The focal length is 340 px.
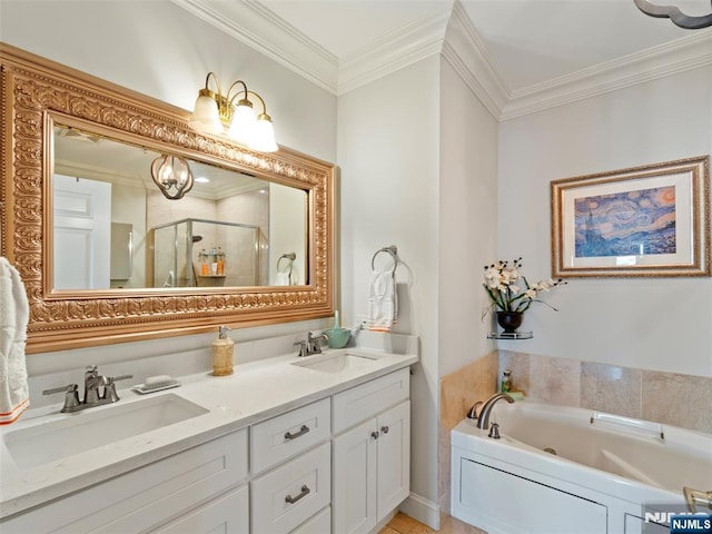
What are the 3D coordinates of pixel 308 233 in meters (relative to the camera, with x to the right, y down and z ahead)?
(-0.29, -0.21, 2.14)

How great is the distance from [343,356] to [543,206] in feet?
5.77

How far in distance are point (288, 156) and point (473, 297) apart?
1.44 metres

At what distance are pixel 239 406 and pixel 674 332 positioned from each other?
2386 millimetres

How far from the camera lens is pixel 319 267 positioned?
2158mm

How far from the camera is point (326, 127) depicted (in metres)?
2.22

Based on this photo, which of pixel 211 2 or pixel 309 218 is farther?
pixel 309 218

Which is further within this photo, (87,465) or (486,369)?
(486,369)

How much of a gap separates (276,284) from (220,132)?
82 cm

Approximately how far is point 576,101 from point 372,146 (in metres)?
1.46

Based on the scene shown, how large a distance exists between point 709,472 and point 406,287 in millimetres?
1751

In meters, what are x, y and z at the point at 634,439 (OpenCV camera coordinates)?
(1.56, 0.97, 1.92)

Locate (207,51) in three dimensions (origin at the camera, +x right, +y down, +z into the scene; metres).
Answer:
(-0.70, -1.01, 1.61)

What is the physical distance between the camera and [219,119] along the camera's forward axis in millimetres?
1591

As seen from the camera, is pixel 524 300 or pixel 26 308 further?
pixel 524 300

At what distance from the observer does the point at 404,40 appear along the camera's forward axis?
6.24 feet

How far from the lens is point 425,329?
1879mm

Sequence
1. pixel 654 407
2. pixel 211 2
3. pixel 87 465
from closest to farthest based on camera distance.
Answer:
1. pixel 87 465
2. pixel 211 2
3. pixel 654 407

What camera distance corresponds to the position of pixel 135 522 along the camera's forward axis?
0.86 meters

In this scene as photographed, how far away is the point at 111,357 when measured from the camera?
130cm

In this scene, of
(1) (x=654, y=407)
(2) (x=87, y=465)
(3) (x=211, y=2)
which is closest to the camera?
(2) (x=87, y=465)

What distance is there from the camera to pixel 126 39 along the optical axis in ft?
4.44

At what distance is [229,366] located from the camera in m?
1.53
